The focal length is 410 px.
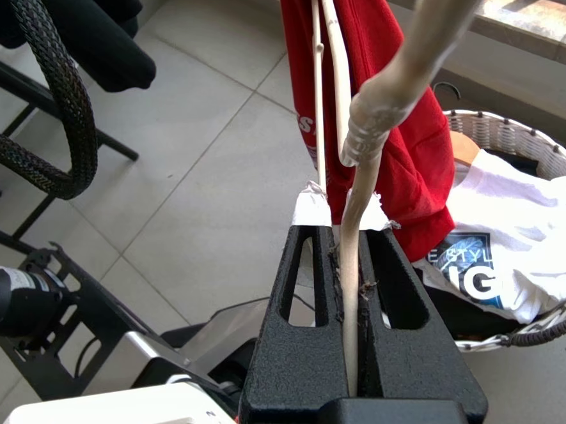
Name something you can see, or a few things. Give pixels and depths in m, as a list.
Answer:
- white T-shirt (535,241): 0.524 m
- laundry basket (529,138): 0.594 m

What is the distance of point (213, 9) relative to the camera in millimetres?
1429

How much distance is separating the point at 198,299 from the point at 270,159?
0.416 meters

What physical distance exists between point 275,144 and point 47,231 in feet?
2.570

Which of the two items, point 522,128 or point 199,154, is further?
point 199,154

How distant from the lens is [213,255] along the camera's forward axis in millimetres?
1100

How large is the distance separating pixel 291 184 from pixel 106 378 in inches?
26.62

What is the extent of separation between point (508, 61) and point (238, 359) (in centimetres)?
76.8

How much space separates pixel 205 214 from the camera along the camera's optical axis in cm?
115.3

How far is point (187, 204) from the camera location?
1187 millimetres

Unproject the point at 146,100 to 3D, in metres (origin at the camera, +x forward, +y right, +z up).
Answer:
(1.388, -0.447, 0.367)

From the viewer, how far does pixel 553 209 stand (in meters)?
0.526

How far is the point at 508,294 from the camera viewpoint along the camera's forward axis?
513 mm

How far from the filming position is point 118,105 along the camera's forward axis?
4.656 feet

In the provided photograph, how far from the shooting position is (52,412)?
309 mm

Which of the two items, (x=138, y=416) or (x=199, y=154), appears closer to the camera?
(x=138, y=416)

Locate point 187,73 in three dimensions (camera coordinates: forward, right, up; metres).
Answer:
(1.367, -0.307, 0.452)

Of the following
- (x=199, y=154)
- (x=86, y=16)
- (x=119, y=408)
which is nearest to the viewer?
(x=119, y=408)
